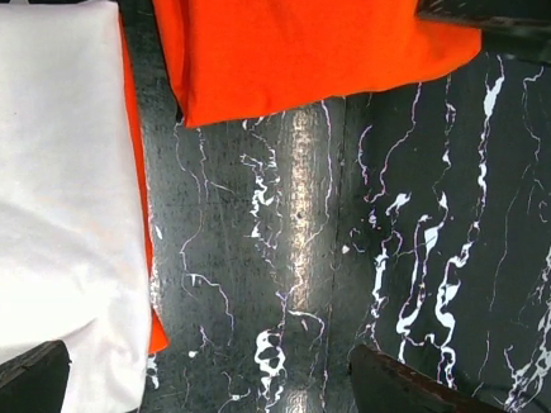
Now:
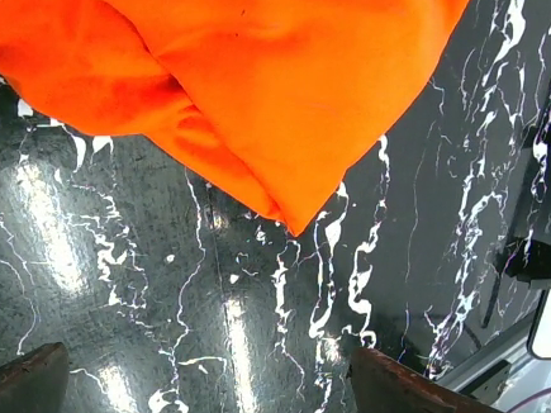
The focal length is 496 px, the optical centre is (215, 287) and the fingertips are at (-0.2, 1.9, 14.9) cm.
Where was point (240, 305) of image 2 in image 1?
[345, 276]
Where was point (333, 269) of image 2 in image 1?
[426, 272]
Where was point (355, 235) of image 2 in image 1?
[449, 246]
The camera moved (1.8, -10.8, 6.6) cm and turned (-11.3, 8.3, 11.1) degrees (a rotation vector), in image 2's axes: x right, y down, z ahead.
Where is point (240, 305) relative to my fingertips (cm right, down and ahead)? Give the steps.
Same point in image 1: (345, 276)
Lens distortion: small
Corrected for the turn = (345, 276) rotated by (11.3, -8.3, -11.1) degrees = (259, 160)
Parallax in y = 160 - 305 = -145 px
Pixels from centre = 160 - 287 = -127 px
Depth = (focal length × move down - pixels from centre × move ahead) / parallax = (496 × (-10.8) - (-127) × 6.6) / (-145) = (-5356.8 - (-838.2)) / (-145) = -4518.6 / (-145) = 31.2 cm
Right of the camera = (x - centre x) × depth / focal length = (240 - 215) × 31.2 / 496 = 1.6 cm
Down from the camera = (y - centre y) × depth / focal length = (305 - 287) × 31.2 / 496 = 1.1 cm
Offset = (right, down, depth) - fingertips = (1.6, 1.1, 31.2) - (-0.2, 1.9, 14.9) = (1.8, -0.8, 16.3) cm
Between the fingers? no
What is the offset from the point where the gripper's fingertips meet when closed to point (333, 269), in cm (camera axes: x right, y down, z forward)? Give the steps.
Same point in image 1: (426, 272)
Lens distortion: small
Corrected for the turn = (426, 272) rotated by (11.3, -8.3, -11.1) degrees = (335, 142)
Parallax in y = 142 - 269 = -127 px
Pixels from centre = 142 - 287 = -145 px
Depth = (focal length × move down - pixels from centre × move ahead) / parallax = (496 × (-10.8) - (-145) × 6.6) / (-127) = (-5356.8 - (-957)) / (-127) = -4399.8 / (-127) = 34.6 cm
Right of the camera = (x - centre x) × depth / focal length = (333 - 215) × 34.6 / 496 = 8.2 cm
Down from the camera = (y - centre y) × depth / focal length = (269 - 287) × 34.6 / 496 = -1.3 cm
Offset = (right, down, depth) - fingertips = (8.2, -1.3, 34.6) - (-0.2, 1.9, 14.9) = (8.4, -3.2, 19.7) cm
Between the fingers? no
